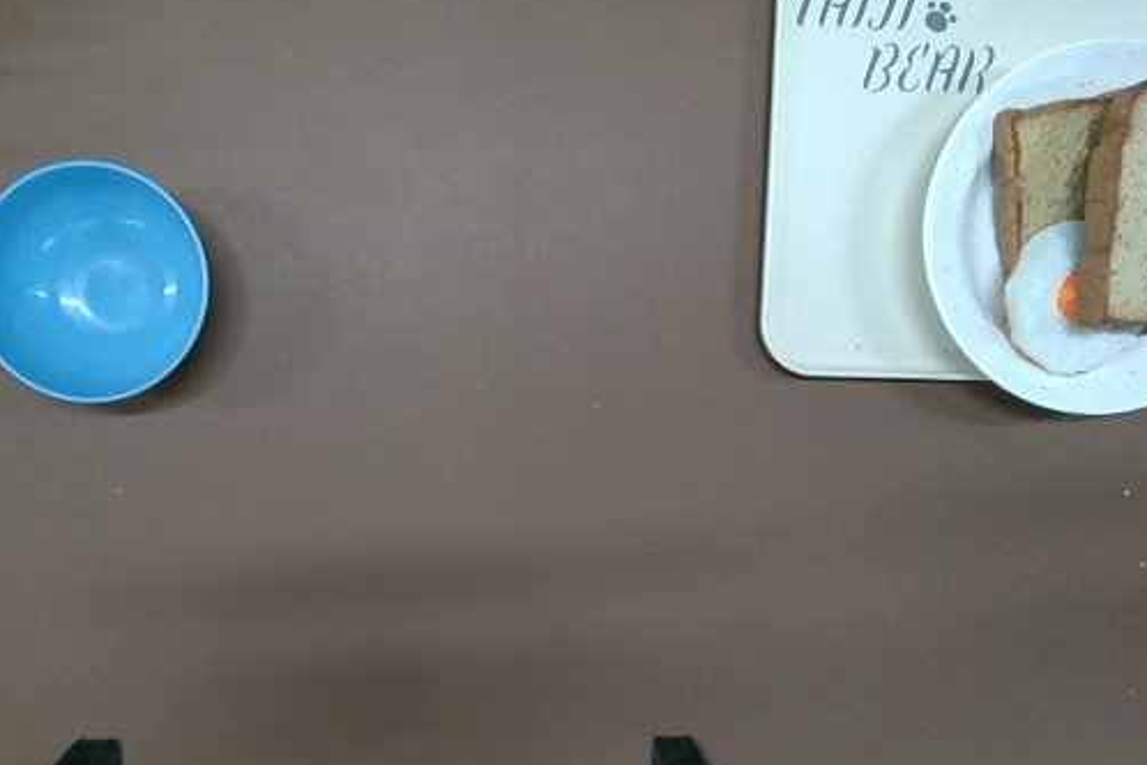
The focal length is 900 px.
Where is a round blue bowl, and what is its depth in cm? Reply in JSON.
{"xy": [88, 270], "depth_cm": 53.4}
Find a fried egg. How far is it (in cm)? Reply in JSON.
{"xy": [1067, 349], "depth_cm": 54.6}
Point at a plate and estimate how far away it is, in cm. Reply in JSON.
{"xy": [959, 240], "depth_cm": 56.1}
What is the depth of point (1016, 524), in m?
0.580
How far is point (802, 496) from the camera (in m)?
0.573
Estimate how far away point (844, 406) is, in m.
0.571
